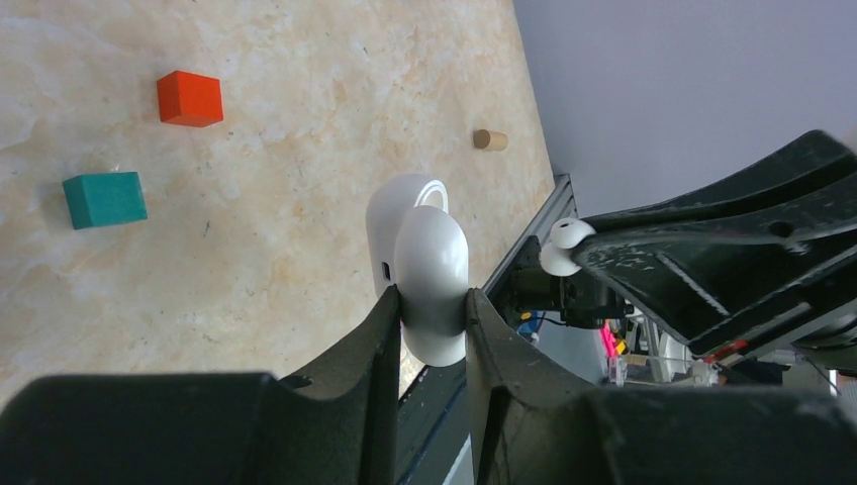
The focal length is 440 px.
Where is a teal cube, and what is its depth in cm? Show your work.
Location: (105, 201)
Opposite edges: (100, 174), (109, 224)
Apparent size = sqrt((109 - 100)**2 + (224 - 174)**2) = 51 px
Physical size ~ 2.5 cm
Depth = focal length * physical size / apparent size = 440 * 2.5 / 51 = 21.6 cm
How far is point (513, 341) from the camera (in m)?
0.098
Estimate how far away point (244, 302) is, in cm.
29.5
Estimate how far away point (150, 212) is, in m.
0.250
